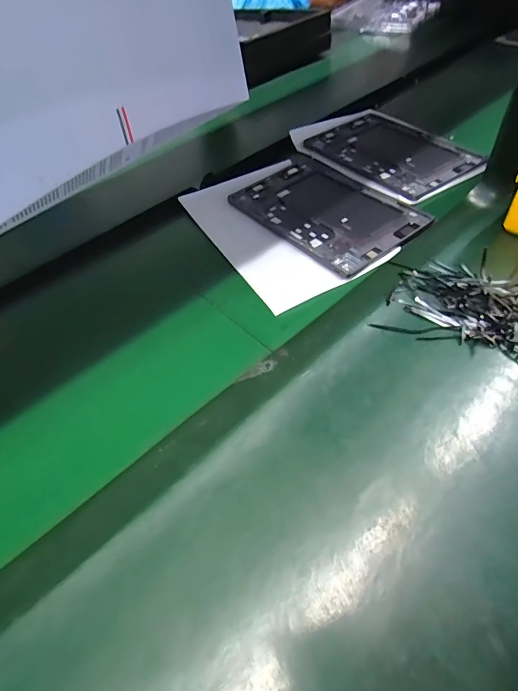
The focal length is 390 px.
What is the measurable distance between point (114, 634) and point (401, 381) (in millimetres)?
303

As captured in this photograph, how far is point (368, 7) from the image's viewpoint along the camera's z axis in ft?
3.763

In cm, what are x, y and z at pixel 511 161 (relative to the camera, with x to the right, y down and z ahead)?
(31.7, -23.0, 49.1)

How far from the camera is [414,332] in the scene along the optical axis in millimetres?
408

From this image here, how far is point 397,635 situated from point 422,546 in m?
0.060

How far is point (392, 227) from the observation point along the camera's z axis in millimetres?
516

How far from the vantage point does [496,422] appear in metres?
0.339

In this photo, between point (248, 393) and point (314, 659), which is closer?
point (314, 659)

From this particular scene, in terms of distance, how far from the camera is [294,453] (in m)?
0.331

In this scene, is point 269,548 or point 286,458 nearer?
point 269,548

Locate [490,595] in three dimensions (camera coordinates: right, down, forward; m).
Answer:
(0.157, 0.170, 0.266)

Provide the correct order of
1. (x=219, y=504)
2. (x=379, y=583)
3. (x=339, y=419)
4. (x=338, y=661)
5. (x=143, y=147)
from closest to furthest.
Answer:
(x=338, y=661)
(x=379, y=583)
(x=219, y=504)
(x=339, y=419)
(x=143, y=147)

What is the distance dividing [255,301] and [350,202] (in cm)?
23.1

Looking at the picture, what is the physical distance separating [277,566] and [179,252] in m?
0.402

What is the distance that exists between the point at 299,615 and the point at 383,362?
229 millimetres

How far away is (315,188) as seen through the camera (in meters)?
0.599

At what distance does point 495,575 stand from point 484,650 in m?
0.046

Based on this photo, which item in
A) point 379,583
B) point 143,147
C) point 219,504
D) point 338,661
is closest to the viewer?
point 338,661

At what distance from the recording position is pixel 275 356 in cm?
39.8

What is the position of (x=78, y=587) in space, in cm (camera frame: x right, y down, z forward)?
(-13.0, 17.4, 28.2)

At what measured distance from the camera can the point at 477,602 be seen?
265mm

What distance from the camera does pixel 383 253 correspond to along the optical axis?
0.488 meters

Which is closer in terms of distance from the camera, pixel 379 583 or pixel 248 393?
pixel 379 583
